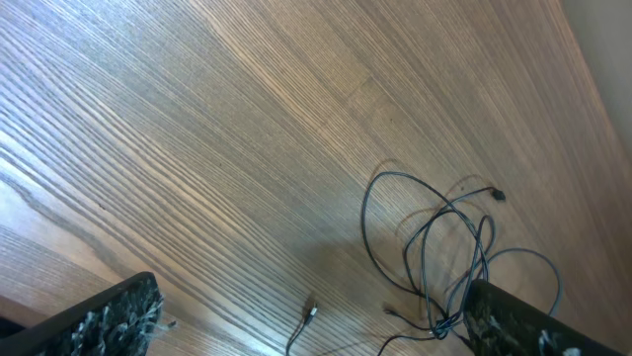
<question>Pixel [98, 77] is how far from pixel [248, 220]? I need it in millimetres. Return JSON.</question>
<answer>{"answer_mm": 206}</answer>
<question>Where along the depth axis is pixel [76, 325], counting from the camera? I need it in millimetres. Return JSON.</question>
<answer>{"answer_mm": 63}</answer>
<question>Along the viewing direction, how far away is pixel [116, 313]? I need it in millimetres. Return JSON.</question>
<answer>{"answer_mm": 75}</answer>
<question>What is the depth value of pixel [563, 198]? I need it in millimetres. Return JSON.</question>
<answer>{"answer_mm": 550}</answer>
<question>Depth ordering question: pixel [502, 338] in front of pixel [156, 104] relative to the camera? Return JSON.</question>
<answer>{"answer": true}</answer>
